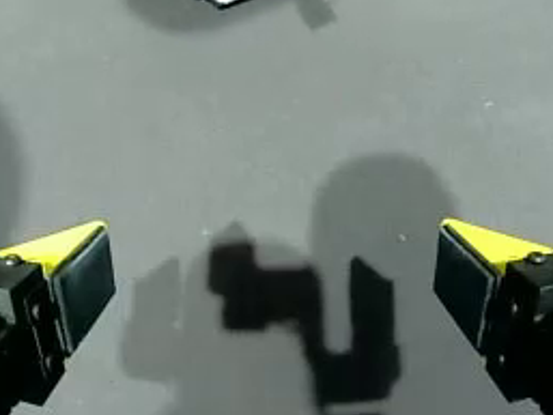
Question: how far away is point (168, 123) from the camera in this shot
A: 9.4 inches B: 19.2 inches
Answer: A

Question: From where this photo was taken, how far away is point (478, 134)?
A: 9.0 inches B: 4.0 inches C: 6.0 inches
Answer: A

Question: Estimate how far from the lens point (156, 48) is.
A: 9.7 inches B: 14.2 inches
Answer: A

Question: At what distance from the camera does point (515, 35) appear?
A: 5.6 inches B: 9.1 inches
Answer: B

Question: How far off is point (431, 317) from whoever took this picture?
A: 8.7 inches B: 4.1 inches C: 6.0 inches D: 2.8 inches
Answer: A

